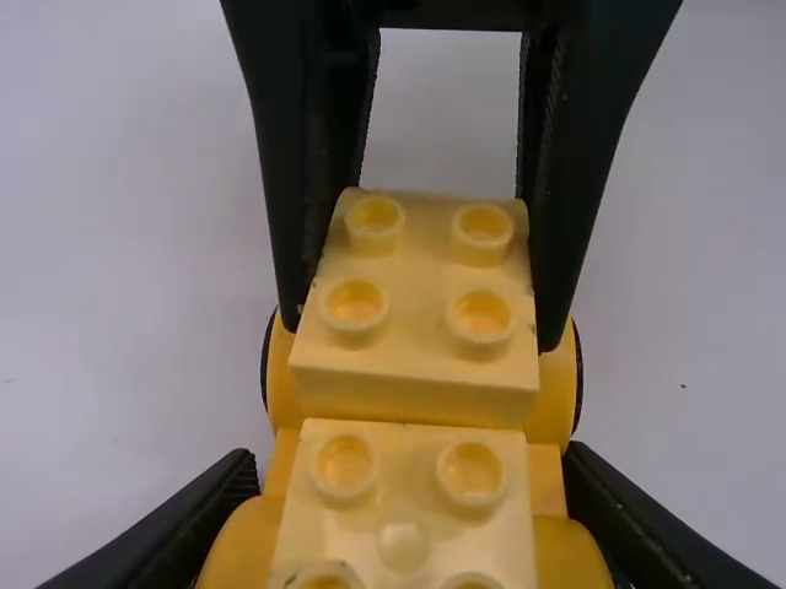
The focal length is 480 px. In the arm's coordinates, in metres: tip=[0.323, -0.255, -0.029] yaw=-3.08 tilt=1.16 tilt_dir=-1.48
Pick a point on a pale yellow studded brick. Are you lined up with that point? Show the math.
Pale yellow studded brick: pixel (399, 503)
Going straight down, the gripper lands at: (406, 472)
Offset right in the image ≈ 0.001 m
Offset up in the image ≈ -0.015 m
Image right, in the arm's axes = (cos(yaw), sin(yaw)) = (cos(-3.08), sin(-3.08)) = (-0.998, -0.062)
Image up, in the arm's axes = (-sin(yaw), cos(yaw)) = (0.062, -0.998)
Move = offset right × image right + offset up × image up = 0.001 × (-0.998, -0.062) + (-0.015) × (0.062, -0.998) = (-0.002, 0.015) m
Goal = tip + move = (0.323, -0.255) + (-0.002, 0.015) = (0.321, -0.240) m
Length of the move = √((-0.002)² + 0.015²) = 0.015 m
Lined up (within 0.02 m)? 0.015 < 0.02, so yes
